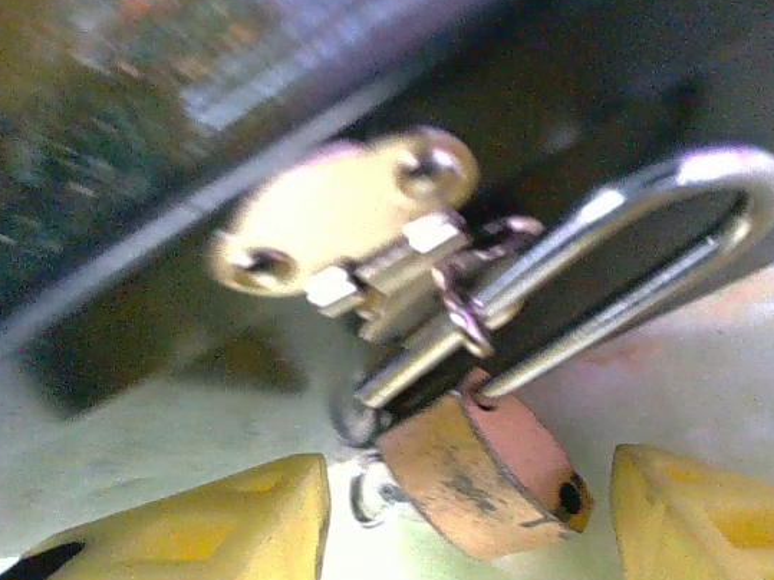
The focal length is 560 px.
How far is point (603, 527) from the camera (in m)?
0.098
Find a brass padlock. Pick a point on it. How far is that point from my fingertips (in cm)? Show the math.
Where the fingertips would meet: pixel (469, 477), depth ≈ 9.3 cm
Brass padlock: pixel (486, 473), depth ≈ 8.4 cm
Forward = object depth − fingertip depth = 8.4 − 9.3 = -0.9 cm
Right of the fingertips ≈ 0.2 cm
Down from the fingertips ≈ -0.4 cm
Distance = √(forward² + right² + down²) = √((-0.9)² + 0.2² + (-0.4)²) = 1.0 cm
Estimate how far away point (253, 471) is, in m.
0.083
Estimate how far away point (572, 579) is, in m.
0.098
